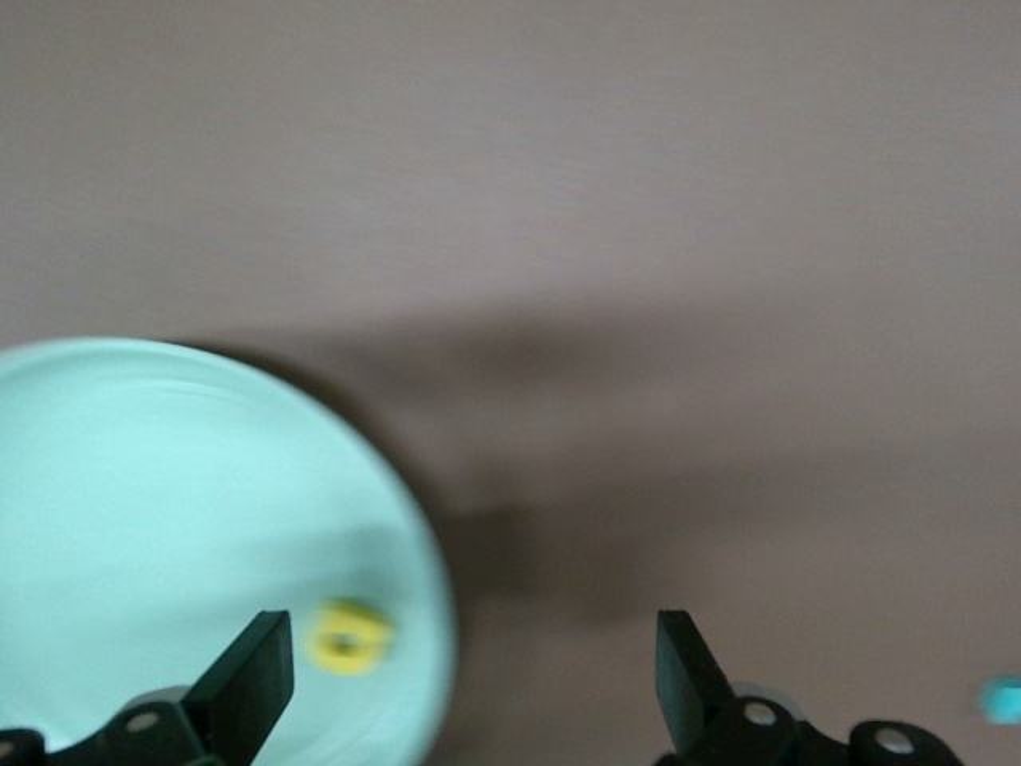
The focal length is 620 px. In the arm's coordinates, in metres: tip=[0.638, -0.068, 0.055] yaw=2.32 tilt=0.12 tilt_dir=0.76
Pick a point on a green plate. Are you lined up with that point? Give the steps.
Green plate: at (142, 511)
Going straight down, the gripper lands at: (486, 524)
Gap right in the picture ≈ -0.121 m
Gap up in the picture ≈ 0.009 m
Picture right, in the arm's axes = (cos(yaw), sin(yaw)) = (cos(2.32), sin(2.32)) = (-0.681, 0.732)
Picture up, in the arm's axes = (-sin(yaw), cos(yaw)) = (-0.732, -0.681)
Move = gap right × picture right + gap up × picture up = -0.121 × (-0.681, 0.732) + 0.009 × (-0.732, -0.681) = (0.076, -0.095) m
Goal = tip + move = (0.638, -0.068) + (0.076, -0.095) = (0.714, -0.163) m
Length of the move = √(0.076² + (-0.095)²) = 0.122 m
Lined up (within 0.02 m)? 0.122 ≥ 0.02, so no
